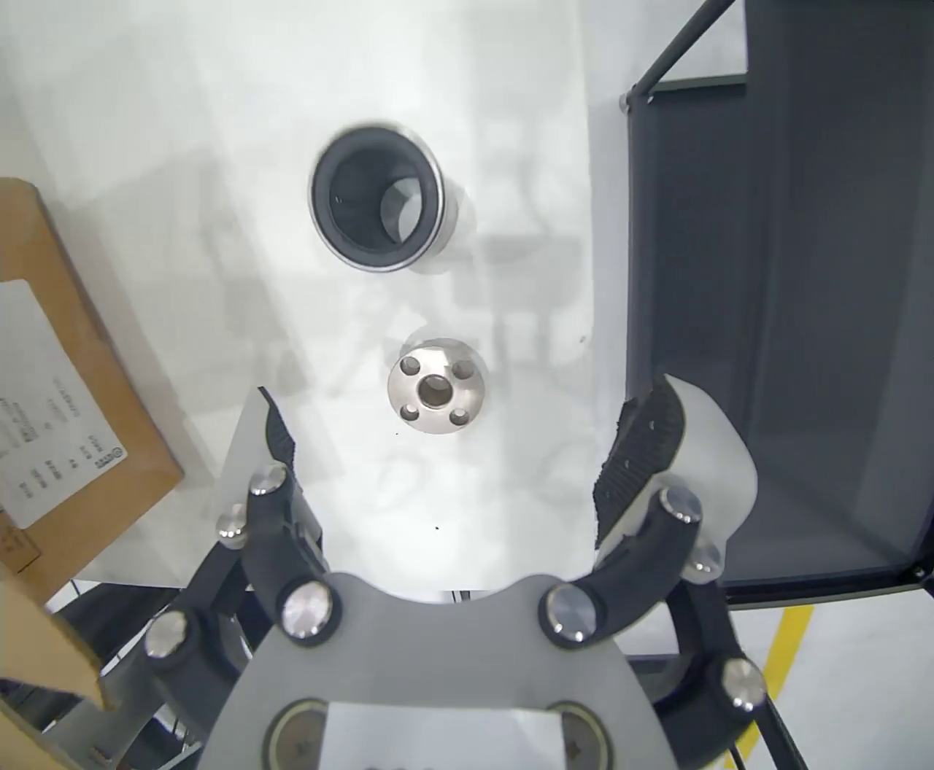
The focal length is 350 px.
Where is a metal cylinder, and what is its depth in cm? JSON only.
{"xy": [384, 209], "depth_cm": 19.1}
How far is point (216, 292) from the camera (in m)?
0.219
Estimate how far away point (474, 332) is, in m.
0.214
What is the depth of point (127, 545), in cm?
31.8
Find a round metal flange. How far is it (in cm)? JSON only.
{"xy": [435, 389], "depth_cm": 21.0}
